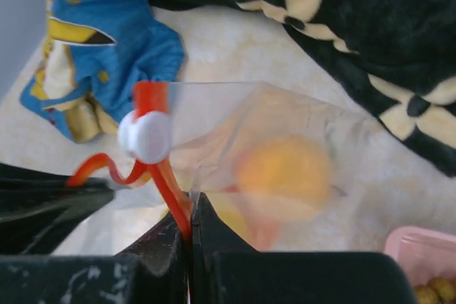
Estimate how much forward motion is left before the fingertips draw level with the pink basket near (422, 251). about 4.9 cm
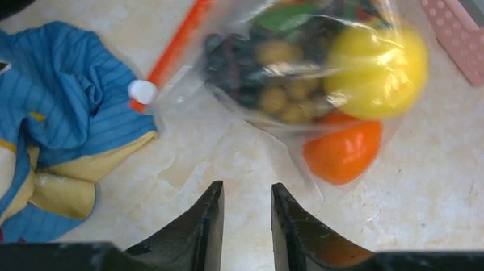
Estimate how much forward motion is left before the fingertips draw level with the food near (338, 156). about 9.4 cm
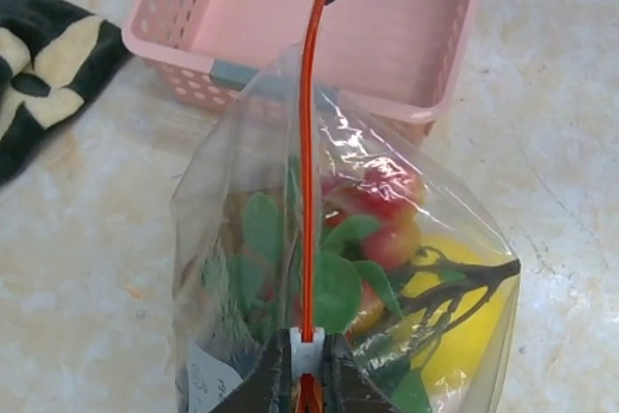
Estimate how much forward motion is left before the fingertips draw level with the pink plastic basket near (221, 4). about 36.4 cm
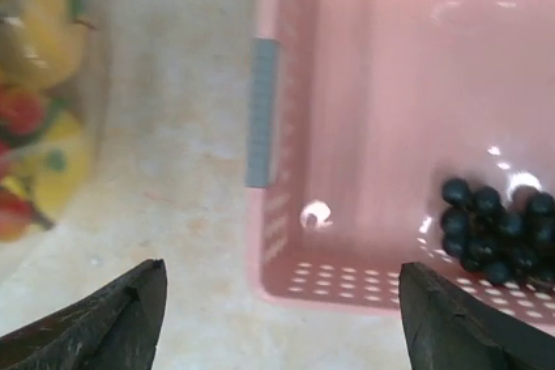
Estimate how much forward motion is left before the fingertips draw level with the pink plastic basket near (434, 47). about 21.1 cm
